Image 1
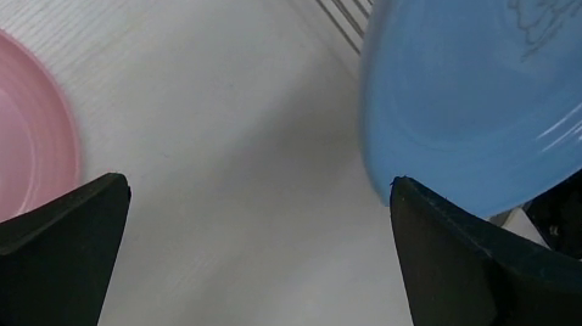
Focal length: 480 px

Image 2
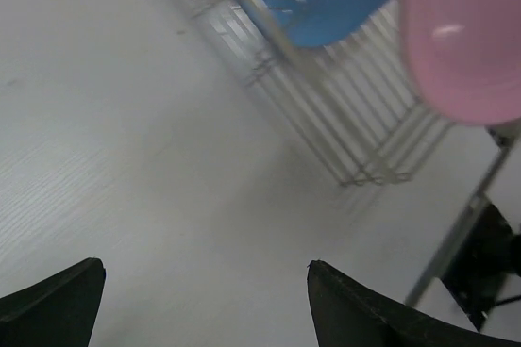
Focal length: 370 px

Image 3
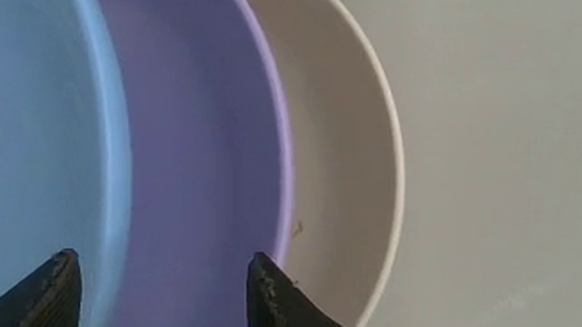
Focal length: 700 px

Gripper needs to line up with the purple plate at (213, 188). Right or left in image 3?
right

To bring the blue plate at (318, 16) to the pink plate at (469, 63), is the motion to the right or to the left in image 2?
right

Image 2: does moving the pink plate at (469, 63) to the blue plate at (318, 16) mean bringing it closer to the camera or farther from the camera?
farther

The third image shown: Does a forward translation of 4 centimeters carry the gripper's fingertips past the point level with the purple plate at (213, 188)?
No.

